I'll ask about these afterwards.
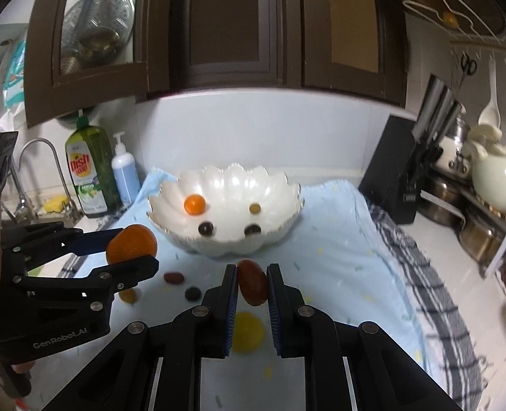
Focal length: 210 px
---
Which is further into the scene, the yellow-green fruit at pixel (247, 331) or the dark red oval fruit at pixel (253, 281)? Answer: The yellow-green fruit
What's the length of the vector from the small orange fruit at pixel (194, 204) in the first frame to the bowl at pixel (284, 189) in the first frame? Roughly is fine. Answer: About 18 cm
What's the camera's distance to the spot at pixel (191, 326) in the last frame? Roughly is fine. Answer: About 6 cm
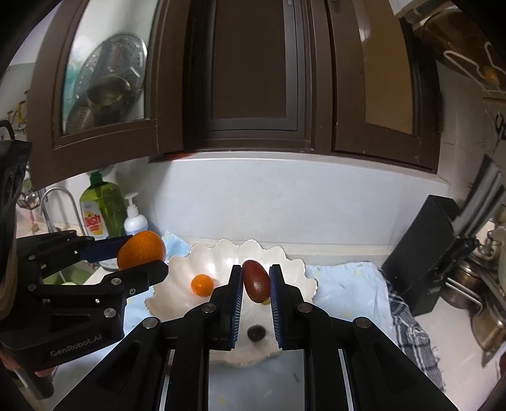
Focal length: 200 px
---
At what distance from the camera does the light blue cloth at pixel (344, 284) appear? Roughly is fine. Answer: About 37 cm
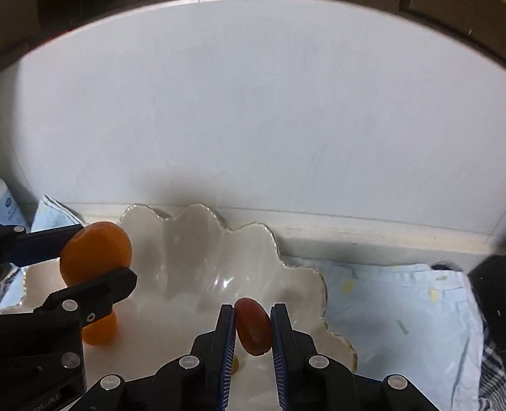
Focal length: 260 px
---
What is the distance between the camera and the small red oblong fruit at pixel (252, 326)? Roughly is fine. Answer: About 11 cm
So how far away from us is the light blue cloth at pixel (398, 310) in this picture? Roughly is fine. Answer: About 21 cm
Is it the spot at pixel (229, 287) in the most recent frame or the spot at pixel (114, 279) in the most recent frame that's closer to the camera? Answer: The spot at pixel (114, 279) in the most recent frame
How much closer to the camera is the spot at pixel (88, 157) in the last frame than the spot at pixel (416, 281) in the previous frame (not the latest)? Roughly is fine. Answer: 4 cm
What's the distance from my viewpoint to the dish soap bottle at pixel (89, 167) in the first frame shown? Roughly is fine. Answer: About 37 cm
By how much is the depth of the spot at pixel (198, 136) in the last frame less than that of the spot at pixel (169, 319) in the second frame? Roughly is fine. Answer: 6 cm
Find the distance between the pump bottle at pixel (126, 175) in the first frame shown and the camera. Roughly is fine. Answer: About 44 cm
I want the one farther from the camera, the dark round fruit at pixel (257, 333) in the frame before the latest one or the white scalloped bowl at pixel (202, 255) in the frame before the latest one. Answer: The white scalloped bowl
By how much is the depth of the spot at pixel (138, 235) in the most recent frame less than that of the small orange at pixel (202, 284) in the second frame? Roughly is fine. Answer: 11 cm
